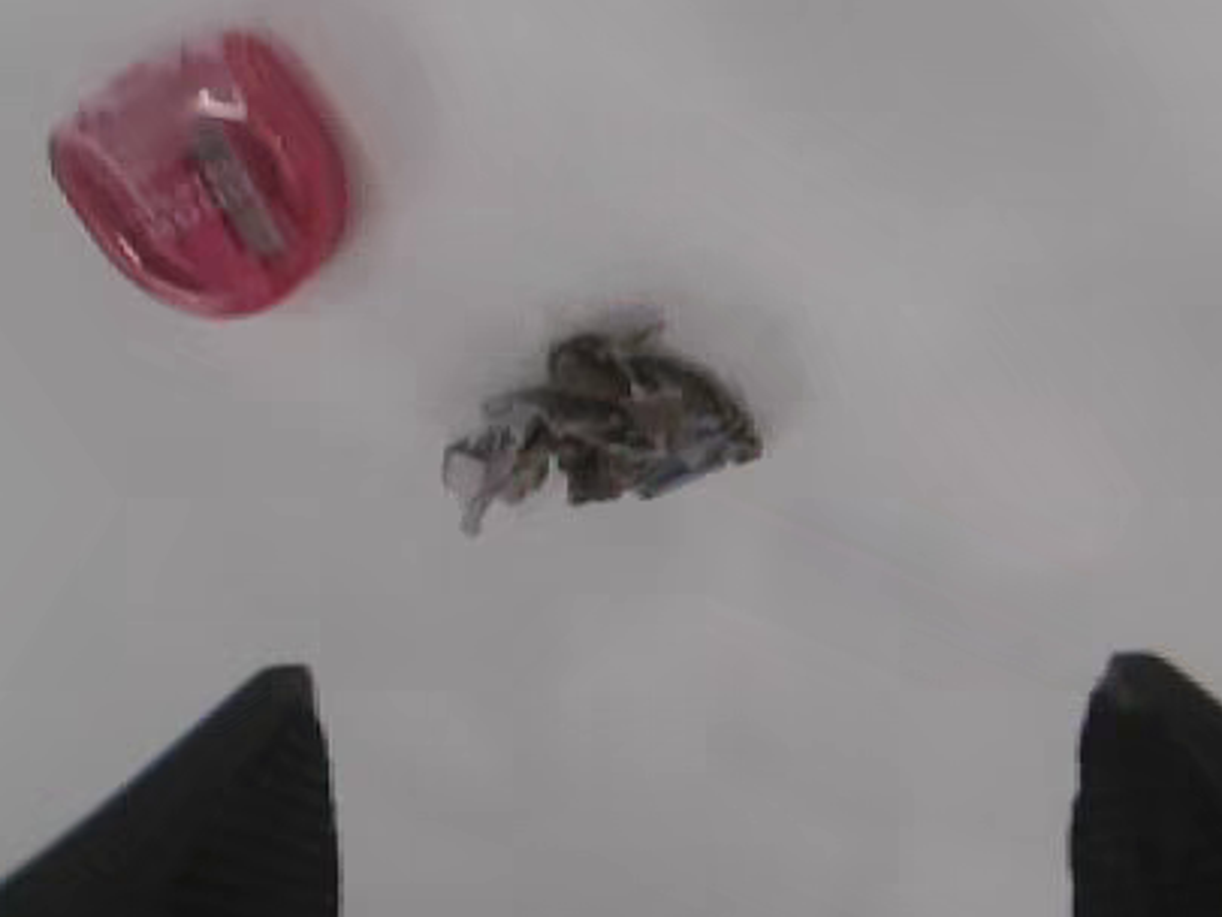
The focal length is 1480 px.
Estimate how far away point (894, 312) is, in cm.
24.0
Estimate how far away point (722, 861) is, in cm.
27.4
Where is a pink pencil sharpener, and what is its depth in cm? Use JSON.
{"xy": [200, 170], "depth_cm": 21.9}
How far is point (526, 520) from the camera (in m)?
0.253
